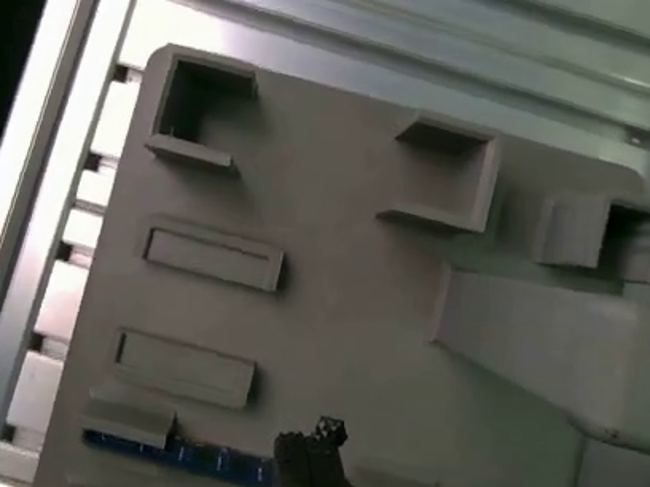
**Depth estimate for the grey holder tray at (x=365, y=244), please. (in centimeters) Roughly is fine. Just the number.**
26

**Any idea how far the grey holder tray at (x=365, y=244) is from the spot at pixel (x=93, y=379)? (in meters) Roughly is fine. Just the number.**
0.12

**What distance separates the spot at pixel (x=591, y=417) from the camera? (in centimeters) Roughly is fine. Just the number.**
13

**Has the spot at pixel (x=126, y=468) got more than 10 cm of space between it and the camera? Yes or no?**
yes

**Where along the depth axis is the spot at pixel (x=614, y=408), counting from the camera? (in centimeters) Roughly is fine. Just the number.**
13

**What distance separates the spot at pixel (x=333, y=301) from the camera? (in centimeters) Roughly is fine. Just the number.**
26

